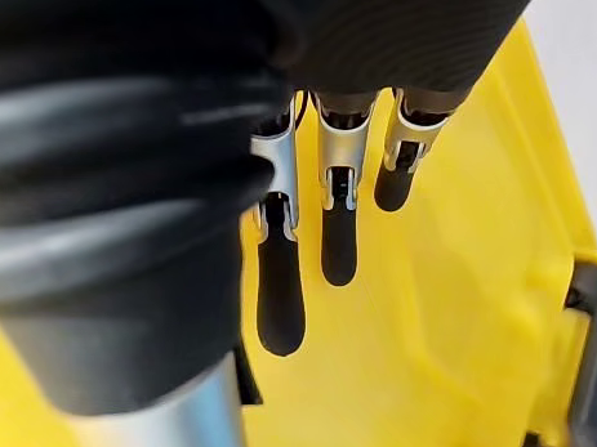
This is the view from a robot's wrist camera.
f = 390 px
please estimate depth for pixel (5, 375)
11.3 centimeters

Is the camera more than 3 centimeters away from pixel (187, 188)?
Yep

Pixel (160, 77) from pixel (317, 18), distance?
2.9 centimeters

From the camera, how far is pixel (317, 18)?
6.1 centimeters

